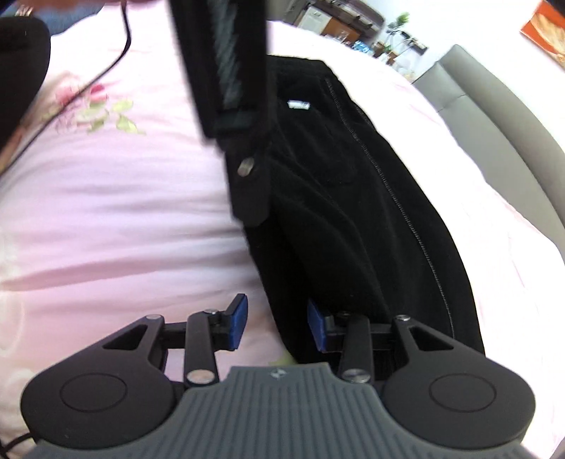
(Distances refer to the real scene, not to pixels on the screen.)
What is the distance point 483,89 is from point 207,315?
63.30 inches

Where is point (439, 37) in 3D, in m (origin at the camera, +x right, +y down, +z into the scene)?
(1.115, -1.363, 1.173)

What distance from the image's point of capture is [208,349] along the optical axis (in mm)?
69

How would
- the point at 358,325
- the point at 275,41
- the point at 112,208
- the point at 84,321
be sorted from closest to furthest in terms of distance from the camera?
the point at 358,325 < the point at 84,321 < the point at 112,208 < the point at 275,41

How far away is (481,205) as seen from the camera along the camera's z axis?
0.569m

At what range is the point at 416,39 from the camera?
1.326 metres

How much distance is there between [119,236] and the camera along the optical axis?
0.468 feet

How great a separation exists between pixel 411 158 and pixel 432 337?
48.1cm

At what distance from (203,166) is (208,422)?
0.636 ft

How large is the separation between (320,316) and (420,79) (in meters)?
1.680

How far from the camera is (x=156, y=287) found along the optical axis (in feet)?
0.459

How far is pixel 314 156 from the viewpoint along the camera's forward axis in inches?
8.57

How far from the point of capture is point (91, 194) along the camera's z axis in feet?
0.481

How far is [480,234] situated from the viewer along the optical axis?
44.3cm

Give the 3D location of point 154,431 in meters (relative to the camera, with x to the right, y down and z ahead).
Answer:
(-0.024, 0.038, 0.036)

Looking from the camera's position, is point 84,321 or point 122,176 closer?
point 84,321

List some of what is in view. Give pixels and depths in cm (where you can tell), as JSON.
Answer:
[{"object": "black cable", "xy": [117, 59]}, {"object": "pants", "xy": [353, 211]}, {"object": "sheet", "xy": [105, 211], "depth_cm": 14.6}]

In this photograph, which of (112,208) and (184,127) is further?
(184,127)
